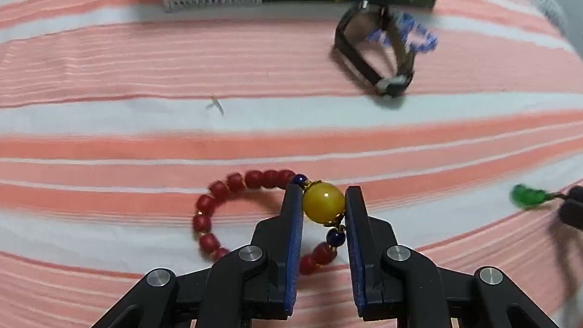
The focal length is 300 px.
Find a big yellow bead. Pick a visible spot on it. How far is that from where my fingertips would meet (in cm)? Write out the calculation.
Where the fingertips would meet: pixel (321, 200), depth ≈ 13.1 cm
Big yellow bead: pixel (322, 204), depth ≈ 11.2 cm
Ahead = object depth - fingertip depth = 11.2 - 13.1 = -1.9 cm
Right of the fingertips ≈ 0.1 cm
Down from the fingertips ≈ -0.3 cm
Distance = √(ahead² + right² + down²) = √((-1.9)² + 0.1² + (-0.3)²) = 1.9 cm
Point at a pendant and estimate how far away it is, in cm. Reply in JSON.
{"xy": [526, 196], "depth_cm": 16.4}
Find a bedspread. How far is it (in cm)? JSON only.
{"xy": [127, 68], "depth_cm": 16.6}
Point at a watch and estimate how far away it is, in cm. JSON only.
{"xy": [373, 49], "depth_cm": 22.0}
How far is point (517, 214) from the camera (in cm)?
15.8
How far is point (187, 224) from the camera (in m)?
0.122
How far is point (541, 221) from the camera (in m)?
0.158
